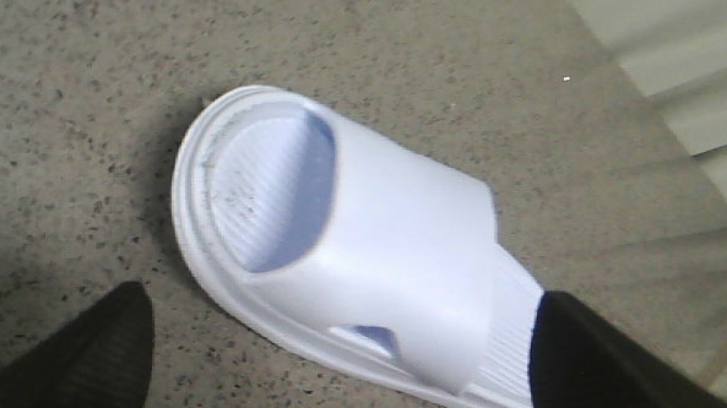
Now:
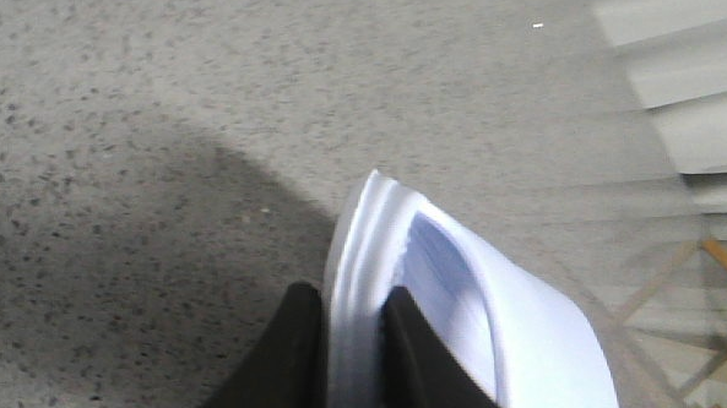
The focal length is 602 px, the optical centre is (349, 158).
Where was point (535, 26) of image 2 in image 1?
[563, 79]
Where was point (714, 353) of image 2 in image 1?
out of view
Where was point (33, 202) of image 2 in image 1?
[132, 241]
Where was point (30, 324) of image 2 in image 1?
hidden
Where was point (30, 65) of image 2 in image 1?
[123, 124]
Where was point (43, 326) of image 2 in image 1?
hidden
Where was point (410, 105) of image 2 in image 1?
[455, 154]
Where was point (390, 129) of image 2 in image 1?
hidden
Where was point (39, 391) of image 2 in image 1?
hidden
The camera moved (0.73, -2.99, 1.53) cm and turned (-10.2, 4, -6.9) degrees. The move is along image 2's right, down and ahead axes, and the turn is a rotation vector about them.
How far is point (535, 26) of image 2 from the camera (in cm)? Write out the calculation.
Match in image 1: (563, 79)
Lens distortion: small
Corrected for the turn = (563, 79) rotated by (10.2, -4, 6.9) degrees = (538, -6)
Parallax in y = -6 - 26 = -32 px
Pixels from centre = -6 - 158 = -164 px
Depth = (focal length * move down - pixels from centre * move ahead) / parallax = (602 * (-2.99) - (-164) * 1.53) / (-32) = (-1799.98 - (-250.92)) / (-32) = -1549.06 / (-32) = 48.4 cm
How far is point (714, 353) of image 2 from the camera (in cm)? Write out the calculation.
Match in image 1: out of view, so can't triangulate
Depth by eye ~ 88.1 cm
